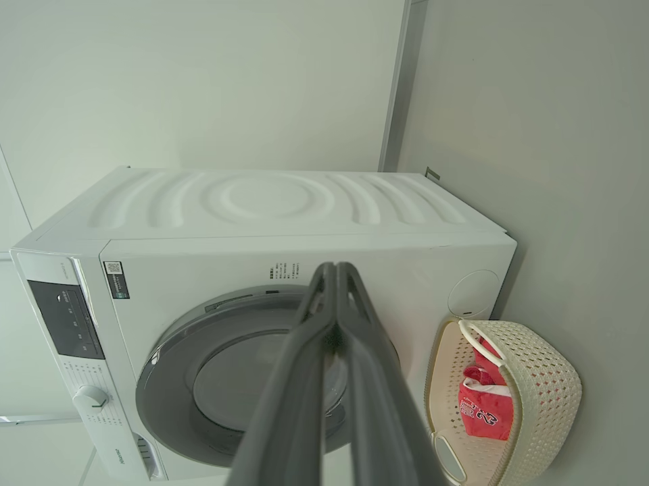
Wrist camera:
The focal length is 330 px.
(1) How far into the scene is the door at (230, 377), counting from the camera?
Solution: It's roughly 0.601 meters from the lens.
(2) nearer the camera? point (140, 275) or point (228, 84)
Solution: Point (140, 275) is nearer the lens.
(3) How far from the camera would you say the basket at (541, 391) is?
Solution: It's 0.429 meters away.
(4) What is the direct line distance between the door at (230, 377) and point (220, 55)?
Solution: My estimate is 0.709 meters.
(5) When you look at this photo, can you tell me which of the two, point (500, 63) or point (419, 189), is positioned farther away from the camera that took it?
Solution: Farther: point (419, 189)
(6) If I drew a straight line from point (477, 194) to the basket at (541, 391), how long would it be?
Solution: That's roughly 0.385 meters.
(7) I'm trying to tell which is farther from the camera, point (293, 271) or point (220, 55).
Solution: Point (220, 55), I'd say.
(8) So how far is point (419, 189) from point (140, 275)?
Solution: Somewhere around 0.548 meters.
